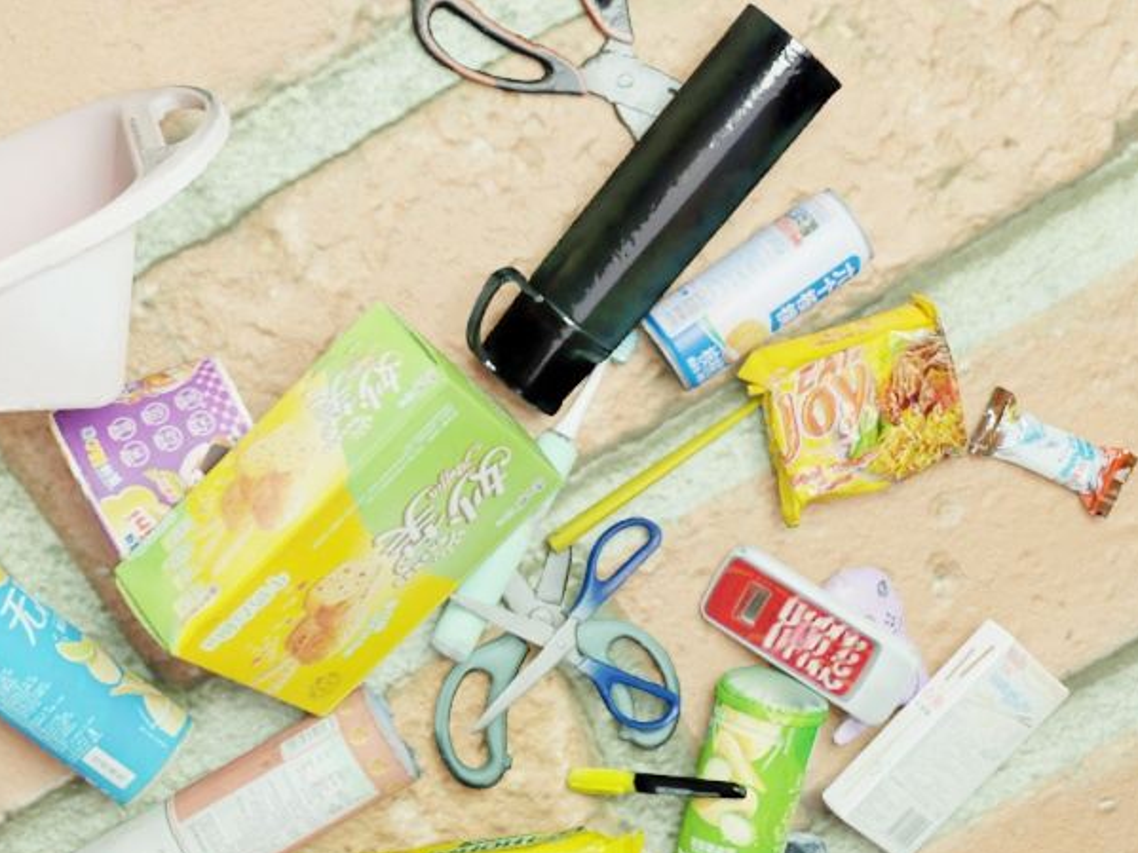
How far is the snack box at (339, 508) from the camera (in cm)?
96.6
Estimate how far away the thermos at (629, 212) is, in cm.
96.4
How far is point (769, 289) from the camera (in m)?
0.982
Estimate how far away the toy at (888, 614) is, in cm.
109.5
